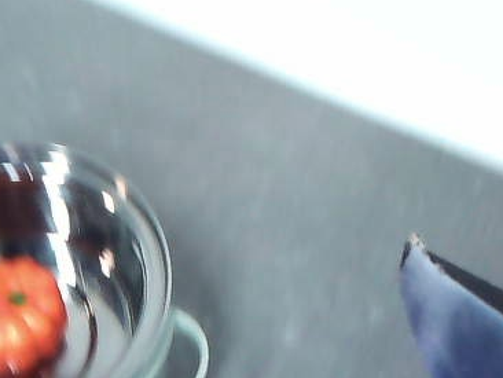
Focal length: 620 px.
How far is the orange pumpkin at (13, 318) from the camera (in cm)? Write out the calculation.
Actual span ≈ 8.2 cm
Endpoints: (0, 373), (29, 259)
Span in pixels = √((29 - 0)² + (373 - 259)²) = 118 px
Distance from the camera = focal length · actual span / span in pixels = 620 · 8.2 / 118 = 43.1 cm
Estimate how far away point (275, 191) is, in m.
0.686
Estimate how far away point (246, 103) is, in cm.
78.2
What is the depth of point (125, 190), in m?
0.480
